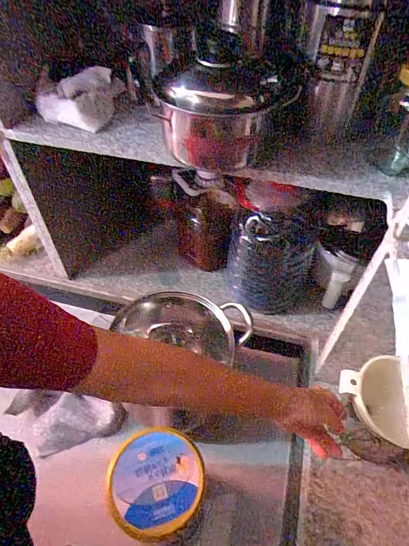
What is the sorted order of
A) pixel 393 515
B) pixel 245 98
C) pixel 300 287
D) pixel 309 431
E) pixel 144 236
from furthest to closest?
pixel 144 236
pixel 300 287
pixel 309 431
pixel 393 515
pixel 245 98

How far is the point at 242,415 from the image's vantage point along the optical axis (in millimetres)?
681

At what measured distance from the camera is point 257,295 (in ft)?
2.436

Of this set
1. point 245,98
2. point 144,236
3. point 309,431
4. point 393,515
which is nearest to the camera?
point 245,98

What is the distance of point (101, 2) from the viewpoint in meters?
0.518

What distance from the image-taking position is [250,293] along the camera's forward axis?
741mm

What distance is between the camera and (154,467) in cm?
47.1

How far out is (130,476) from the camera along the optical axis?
1.524 ft

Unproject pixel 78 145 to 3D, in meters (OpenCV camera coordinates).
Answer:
(-0.191, -0.195, 0.538)

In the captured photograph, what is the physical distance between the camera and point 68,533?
0.568 metres

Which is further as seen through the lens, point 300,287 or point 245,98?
point 300,287

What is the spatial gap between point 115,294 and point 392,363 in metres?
0.567

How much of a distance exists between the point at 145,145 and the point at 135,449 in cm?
43.2

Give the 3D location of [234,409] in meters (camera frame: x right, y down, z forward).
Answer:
(0.059, 0.266, 0.688)

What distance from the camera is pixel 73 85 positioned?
1.850 feet

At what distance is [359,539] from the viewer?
511mm

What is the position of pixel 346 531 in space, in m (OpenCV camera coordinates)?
(0.208, 0.378, 0.517)

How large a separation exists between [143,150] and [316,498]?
0.589 meters

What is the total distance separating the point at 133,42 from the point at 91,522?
773 mm

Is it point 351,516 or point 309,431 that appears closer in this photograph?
point 351,516

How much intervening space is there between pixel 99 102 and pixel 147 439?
52.1 cm

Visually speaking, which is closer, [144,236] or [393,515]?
[393,515]

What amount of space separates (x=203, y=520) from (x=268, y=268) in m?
0.444
